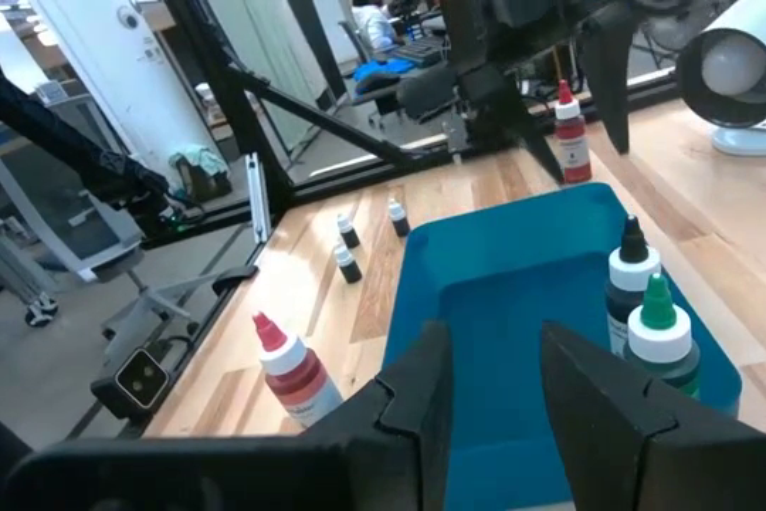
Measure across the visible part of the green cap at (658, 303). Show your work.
Real size ≈ 2.5 cm
Opposite edges: (658, 273), (658, 328)
Size in pixels = 328 - 273 = 55 px
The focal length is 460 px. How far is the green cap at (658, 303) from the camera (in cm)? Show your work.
Distance from the camera = focal length · real size / size in pixels = 460 · 2.5 / 55 = 20.9 cm
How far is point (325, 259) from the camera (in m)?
0.595
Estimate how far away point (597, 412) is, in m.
0.073
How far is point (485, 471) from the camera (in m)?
0.227
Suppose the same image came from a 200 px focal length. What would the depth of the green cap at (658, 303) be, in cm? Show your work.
Distance from the camera = focal length · real size / size in pixels = 200 · 2.5 / 55 = 9.1 cm
